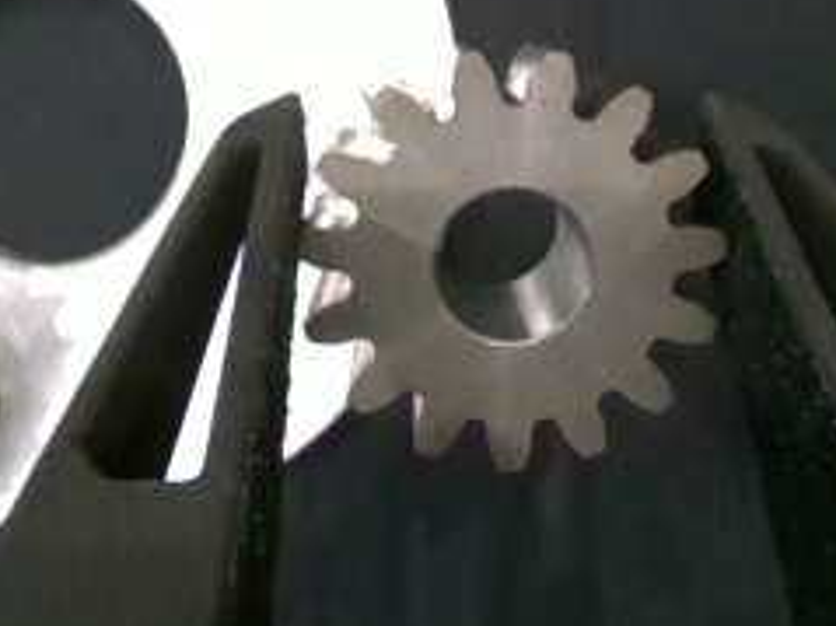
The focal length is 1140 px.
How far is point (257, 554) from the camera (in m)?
0.079
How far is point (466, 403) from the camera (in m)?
0.111
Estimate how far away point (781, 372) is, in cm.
9.4
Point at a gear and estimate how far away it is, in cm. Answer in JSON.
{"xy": [512, 351], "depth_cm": 11.0}
